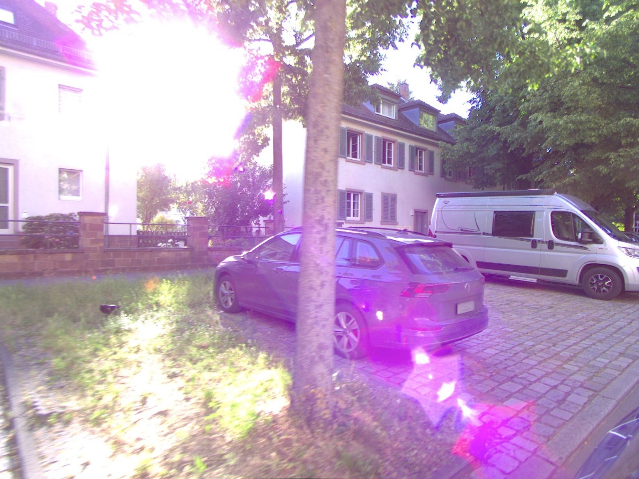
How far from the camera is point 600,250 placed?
9.26 metres

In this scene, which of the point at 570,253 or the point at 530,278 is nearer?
the point at 570,253

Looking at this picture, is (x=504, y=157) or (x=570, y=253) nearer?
(x=570, y=253)

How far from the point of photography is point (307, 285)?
503cm

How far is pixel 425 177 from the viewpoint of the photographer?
901 inches

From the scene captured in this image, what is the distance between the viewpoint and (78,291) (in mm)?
6448

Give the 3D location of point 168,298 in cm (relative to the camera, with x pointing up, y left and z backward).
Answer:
(-93, 248, -644)

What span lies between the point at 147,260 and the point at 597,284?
1135cm

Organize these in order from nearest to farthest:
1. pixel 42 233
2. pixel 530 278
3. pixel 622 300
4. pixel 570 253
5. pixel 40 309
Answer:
pixel 40 309 → pixel 622 300 → pixel 570 253 → pixel 530 278 → pixel 42 233

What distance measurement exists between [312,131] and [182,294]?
4955mm

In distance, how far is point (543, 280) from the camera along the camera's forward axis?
10.2 metres

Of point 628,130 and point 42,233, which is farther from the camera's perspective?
point 42,233

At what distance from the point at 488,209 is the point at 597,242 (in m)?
2.86

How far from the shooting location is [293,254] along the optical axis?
5.43 m

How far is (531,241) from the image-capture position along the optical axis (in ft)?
33.9

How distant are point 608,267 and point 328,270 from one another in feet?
25.3

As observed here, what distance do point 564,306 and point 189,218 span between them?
999 cm

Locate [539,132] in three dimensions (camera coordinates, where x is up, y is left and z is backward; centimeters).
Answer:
(332, -708, -1303)

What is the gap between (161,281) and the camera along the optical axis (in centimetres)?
804

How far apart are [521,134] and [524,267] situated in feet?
15.8

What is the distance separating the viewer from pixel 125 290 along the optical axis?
6594 millimetres

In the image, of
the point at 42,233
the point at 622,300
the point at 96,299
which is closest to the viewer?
the point at 96,299

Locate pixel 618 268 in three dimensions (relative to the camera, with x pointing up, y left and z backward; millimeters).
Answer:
(-630, -6774, -9287)
